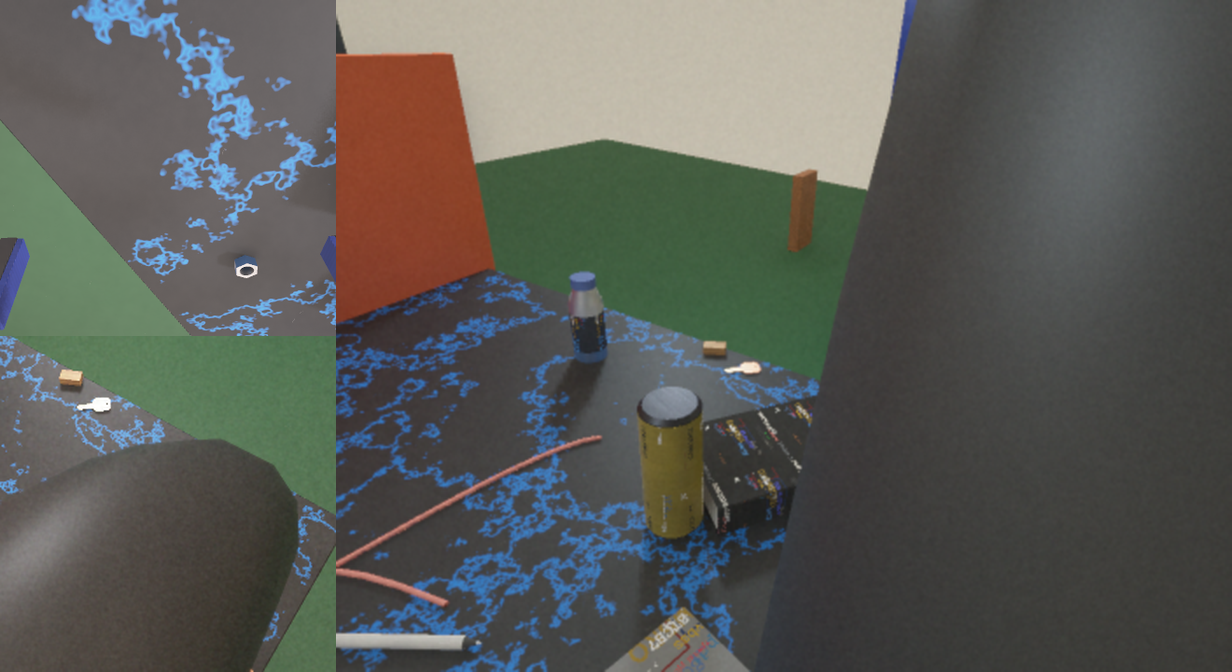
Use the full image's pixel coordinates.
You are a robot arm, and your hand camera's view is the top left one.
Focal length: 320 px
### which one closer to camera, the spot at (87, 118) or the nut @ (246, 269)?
The spot at (87, 118) is in front.

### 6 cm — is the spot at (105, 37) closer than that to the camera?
No.

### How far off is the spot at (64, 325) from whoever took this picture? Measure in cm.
Roughly 191.1 cm.

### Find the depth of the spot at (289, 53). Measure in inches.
The camera is 5.3 in from the spot at (289, 53).

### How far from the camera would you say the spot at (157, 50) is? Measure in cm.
Roughly 13.3 cm from the viewpoint.

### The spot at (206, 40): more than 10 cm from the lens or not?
Yes.

